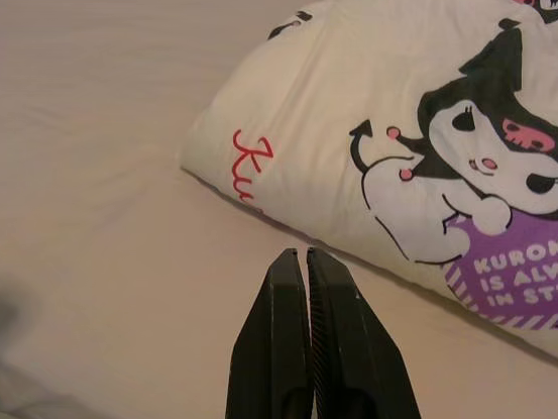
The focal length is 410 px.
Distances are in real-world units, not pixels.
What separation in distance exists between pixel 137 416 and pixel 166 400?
22mm

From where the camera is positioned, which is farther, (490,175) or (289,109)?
(289,109)

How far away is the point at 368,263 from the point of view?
342 mm

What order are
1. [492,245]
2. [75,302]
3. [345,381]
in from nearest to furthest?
[345,381]
[492,245]
[75,302]

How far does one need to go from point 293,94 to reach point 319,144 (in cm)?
5.6

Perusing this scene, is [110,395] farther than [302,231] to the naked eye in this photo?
No

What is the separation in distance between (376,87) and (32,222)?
1.091 ft

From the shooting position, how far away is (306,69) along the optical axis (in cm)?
36.0

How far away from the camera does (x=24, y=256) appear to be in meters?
0.348

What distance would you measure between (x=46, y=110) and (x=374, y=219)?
419 mm

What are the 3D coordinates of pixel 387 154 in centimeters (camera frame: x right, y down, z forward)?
(8.1, -4.1, 30.8)

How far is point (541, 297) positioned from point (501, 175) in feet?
0.278

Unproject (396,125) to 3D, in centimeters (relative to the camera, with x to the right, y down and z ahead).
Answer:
(9.1, -6.5, 32.2)

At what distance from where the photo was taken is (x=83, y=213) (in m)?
0.380

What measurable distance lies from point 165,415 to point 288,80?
27.7 cm

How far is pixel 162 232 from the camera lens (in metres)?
0.366

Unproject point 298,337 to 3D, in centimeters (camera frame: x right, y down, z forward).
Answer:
(0.3, 2.3, 7.3)

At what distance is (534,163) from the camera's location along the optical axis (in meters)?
0.296

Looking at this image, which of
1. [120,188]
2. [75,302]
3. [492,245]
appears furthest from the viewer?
[120,188]

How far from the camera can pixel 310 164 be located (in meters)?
0.323

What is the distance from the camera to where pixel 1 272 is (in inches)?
13.27

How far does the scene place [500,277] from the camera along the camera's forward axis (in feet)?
0.885
